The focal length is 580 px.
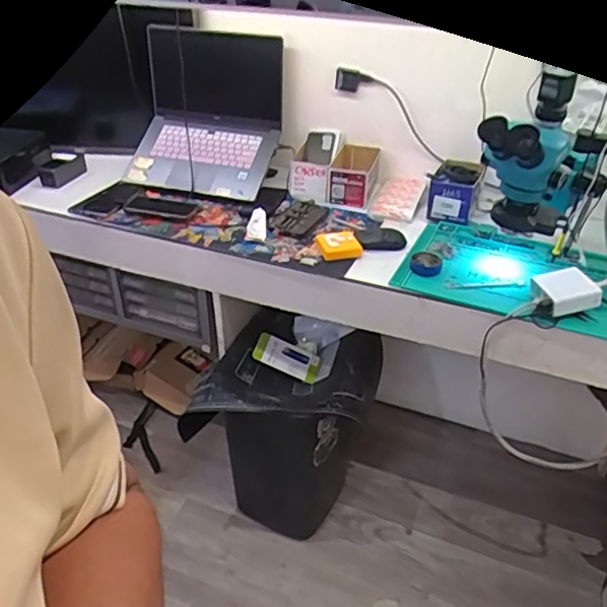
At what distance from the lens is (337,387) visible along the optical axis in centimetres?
126.1

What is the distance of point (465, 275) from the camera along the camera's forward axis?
3.356 feet

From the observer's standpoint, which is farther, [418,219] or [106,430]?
[418,219]

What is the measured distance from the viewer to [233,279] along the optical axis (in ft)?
3.81

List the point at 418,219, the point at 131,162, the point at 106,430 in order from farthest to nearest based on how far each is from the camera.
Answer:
the point at 131,162 → the point at 418,219 → the point at 106,430

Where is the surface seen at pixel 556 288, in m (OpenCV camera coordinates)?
(0.422, -0.025, 0.965)

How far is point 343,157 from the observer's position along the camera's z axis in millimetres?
1263

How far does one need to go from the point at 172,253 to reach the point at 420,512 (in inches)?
37.47

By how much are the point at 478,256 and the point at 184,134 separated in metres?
0.70

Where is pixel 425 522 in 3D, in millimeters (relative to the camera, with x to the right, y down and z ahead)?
(323, 578, 1533)

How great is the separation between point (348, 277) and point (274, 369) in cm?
34.8

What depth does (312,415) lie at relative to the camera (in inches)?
46.84

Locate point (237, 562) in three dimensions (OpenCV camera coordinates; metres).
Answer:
(-0.166, 0.647, 1.447)

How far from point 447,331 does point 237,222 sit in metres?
0.47

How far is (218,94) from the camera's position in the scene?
4.216 feet

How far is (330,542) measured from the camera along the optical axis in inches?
57.51

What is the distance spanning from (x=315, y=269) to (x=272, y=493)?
27.27 inches

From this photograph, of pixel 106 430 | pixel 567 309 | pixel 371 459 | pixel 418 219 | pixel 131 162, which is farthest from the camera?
pixel 371 459

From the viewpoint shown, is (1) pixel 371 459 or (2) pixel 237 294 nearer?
(2) pixel 237 294

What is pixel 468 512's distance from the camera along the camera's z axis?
1527 mm

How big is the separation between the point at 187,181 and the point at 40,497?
3.673ft

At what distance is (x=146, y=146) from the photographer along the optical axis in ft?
4.35
